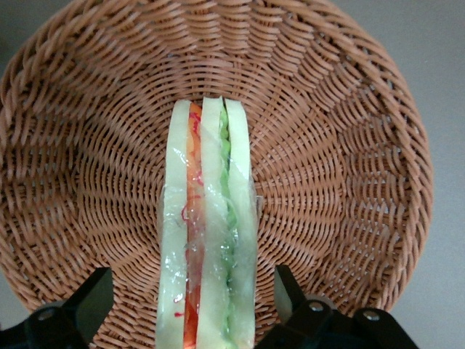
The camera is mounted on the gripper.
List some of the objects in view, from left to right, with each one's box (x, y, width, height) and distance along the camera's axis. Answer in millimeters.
brown wicker basket: [0, 0, 432, 348]; 212 mm
wrapped sandwich: [155, 97, 102, 252]; 124 mm

